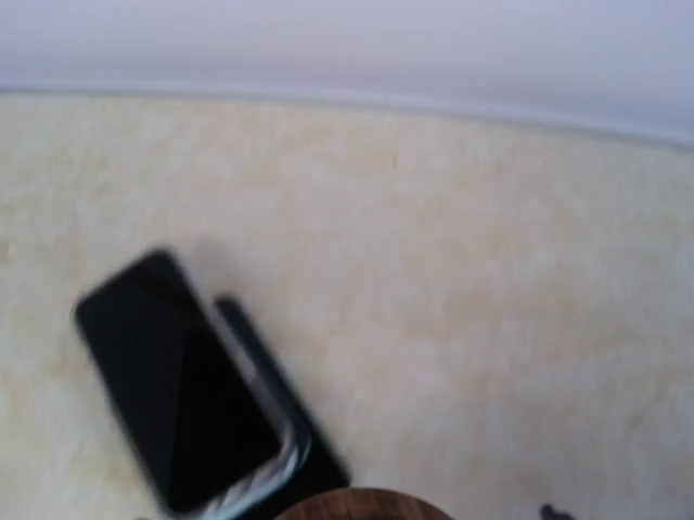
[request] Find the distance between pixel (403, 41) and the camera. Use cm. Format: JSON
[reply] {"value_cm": 44.2}
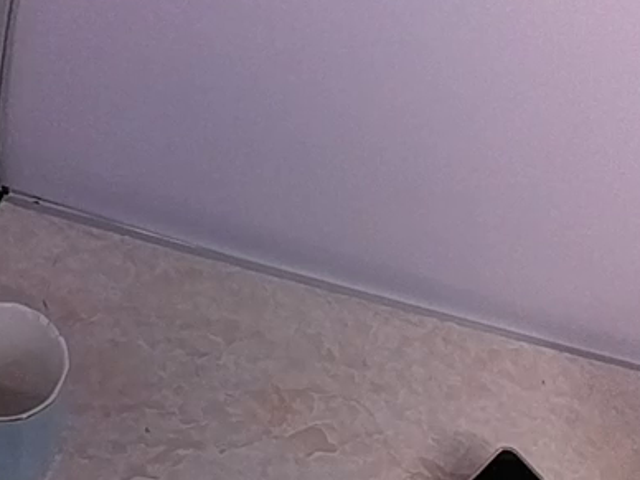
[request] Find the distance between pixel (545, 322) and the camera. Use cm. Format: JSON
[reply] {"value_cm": 69.9}
